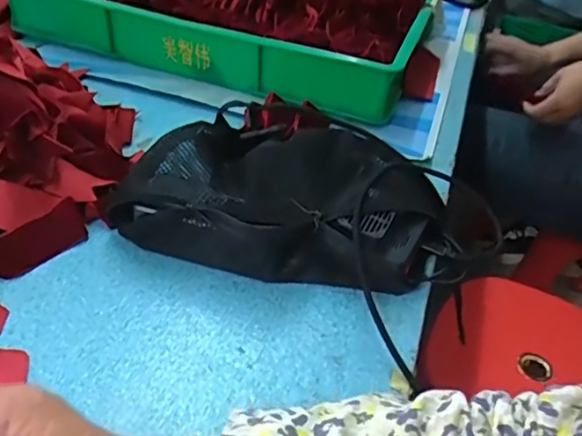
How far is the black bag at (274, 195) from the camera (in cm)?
51.8
